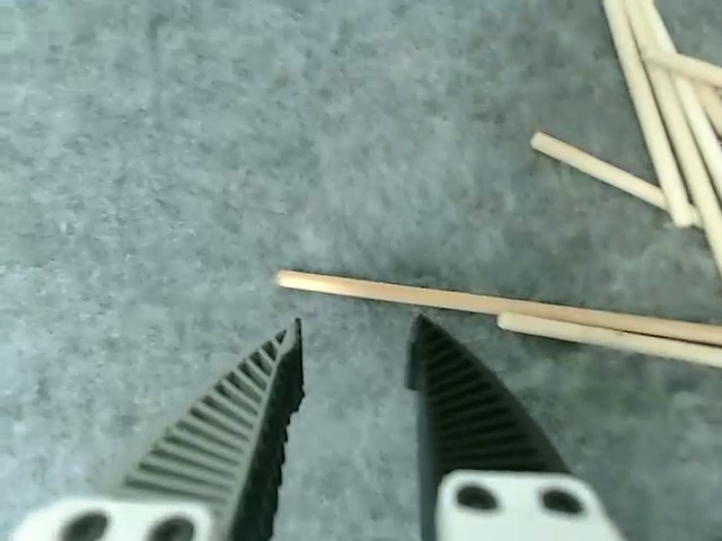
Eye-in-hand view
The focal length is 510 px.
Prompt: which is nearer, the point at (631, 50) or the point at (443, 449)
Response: point at (443, 449)

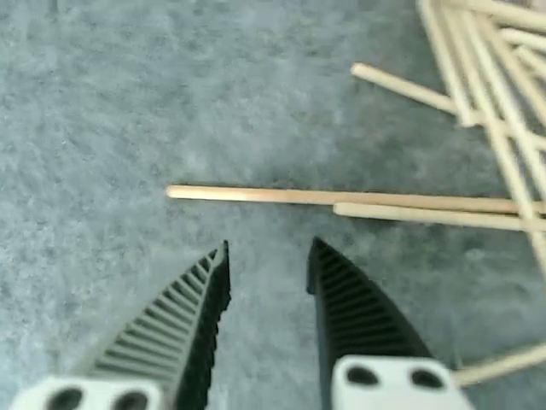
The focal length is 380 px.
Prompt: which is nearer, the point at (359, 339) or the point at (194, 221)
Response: point at (359, 339)

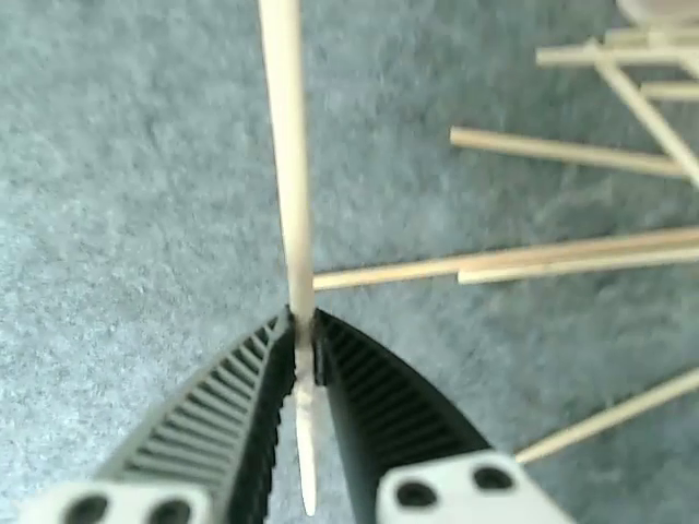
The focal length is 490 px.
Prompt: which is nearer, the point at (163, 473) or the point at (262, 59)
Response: point at (163, 473)

